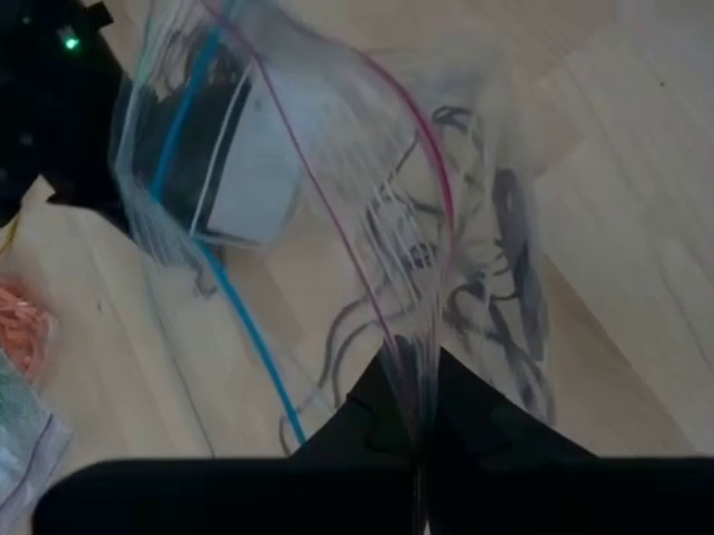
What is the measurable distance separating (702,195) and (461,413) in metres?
0.174

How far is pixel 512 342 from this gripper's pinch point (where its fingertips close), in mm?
117

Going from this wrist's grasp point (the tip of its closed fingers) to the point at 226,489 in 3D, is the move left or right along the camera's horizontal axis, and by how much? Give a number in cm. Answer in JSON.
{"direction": "left", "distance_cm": 2.4}

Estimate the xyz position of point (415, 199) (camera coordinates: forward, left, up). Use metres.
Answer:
(0.226, -0.028, 0.032)

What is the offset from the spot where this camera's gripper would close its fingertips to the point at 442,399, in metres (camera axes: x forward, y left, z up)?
(-0.033, 0.001, -0.001)

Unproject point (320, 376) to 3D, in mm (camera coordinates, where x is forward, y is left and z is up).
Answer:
(264, 20, -60)

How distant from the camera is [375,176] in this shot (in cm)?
23.1

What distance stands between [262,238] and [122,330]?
0.461ft

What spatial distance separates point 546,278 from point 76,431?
354 millimetres

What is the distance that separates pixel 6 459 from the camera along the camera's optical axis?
0.403m

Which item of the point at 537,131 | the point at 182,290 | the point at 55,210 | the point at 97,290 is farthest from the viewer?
the point at 55,210

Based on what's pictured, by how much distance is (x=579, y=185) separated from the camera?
0.205 metres

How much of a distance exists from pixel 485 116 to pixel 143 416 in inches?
11.41

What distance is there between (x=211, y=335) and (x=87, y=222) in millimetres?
154

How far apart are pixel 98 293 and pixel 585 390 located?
0.332 metres

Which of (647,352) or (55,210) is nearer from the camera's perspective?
(647,352)

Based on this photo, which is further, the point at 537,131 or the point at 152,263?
the point at 152,263

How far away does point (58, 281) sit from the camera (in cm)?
38.6

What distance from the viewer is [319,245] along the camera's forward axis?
26.9 cm

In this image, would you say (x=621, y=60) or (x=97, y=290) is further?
(x=97, y=290)

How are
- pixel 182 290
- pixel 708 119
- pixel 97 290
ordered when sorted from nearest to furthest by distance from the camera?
pixel 708 119 < pixel 182 290 < pixel 97 290

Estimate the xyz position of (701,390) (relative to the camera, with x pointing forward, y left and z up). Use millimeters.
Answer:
(180, -134, -48)

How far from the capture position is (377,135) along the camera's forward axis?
0.757 feet

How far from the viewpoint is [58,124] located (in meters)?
0.223

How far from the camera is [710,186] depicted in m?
0.182

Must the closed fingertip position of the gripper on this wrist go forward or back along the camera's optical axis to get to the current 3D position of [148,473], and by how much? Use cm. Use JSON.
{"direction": "back", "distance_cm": 7.4}

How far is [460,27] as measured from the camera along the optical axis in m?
0.235
